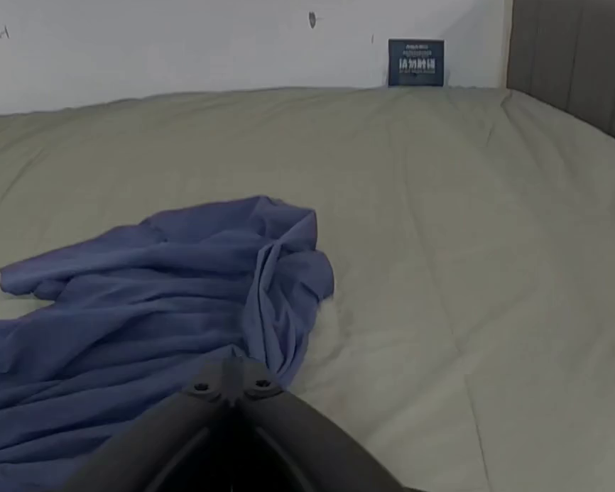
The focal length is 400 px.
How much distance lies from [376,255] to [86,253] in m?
0.319

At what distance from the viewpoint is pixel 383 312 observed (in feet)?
1.262

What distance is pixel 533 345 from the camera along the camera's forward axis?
34.7cm

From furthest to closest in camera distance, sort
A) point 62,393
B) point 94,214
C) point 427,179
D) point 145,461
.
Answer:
point 427,179, point 94,214, point 62,393, point 145,461

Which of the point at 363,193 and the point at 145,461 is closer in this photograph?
the point at 145,461

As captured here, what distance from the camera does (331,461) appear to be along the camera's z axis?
0.234ft

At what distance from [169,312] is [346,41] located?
98.5 cm

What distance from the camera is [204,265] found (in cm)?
38.4

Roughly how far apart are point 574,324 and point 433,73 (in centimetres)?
96.8

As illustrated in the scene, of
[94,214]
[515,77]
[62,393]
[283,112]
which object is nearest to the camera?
[62,393]

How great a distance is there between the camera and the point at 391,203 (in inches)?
20.98

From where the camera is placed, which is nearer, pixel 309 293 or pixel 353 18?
pixel 309 293

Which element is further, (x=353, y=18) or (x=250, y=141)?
(x=353, y=18)

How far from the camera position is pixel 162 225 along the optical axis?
0.452 meters

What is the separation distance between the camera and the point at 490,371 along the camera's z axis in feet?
1.076

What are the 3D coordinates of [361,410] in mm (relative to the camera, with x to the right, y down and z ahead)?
(46, 129, 303)

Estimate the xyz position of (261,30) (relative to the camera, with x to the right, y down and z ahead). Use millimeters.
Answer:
(-112, -597, 1008)

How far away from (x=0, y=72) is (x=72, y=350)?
123.2 centimetres

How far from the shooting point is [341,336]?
0.362m

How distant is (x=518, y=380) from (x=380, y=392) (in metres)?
0.126

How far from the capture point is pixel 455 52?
42.68 inches

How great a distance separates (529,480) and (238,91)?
102.3 cm

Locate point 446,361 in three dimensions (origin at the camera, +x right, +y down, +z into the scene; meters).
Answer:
(0.124, 0.103, 0.340)
